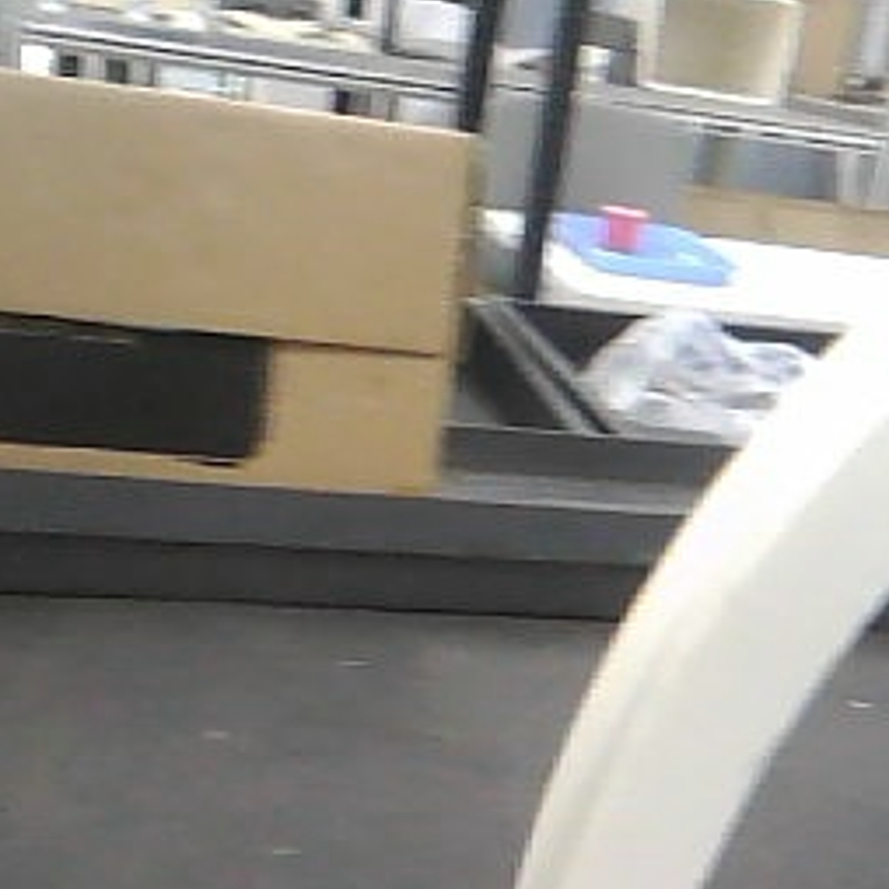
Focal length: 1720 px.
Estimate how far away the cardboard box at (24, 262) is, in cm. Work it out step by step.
Physical span ≈ 20.8 cm
Opposite edges: (7, 463), (41, 79)
Span in pixels = √((41 - 7)² + (463 - 79)²) = 386 px
Distance = focal length × physical span / span in pixels = 1720 × 20.8 / 386 = 92.7 cm
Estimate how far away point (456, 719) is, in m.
0.93
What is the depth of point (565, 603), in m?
1.07
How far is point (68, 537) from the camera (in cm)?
97.6
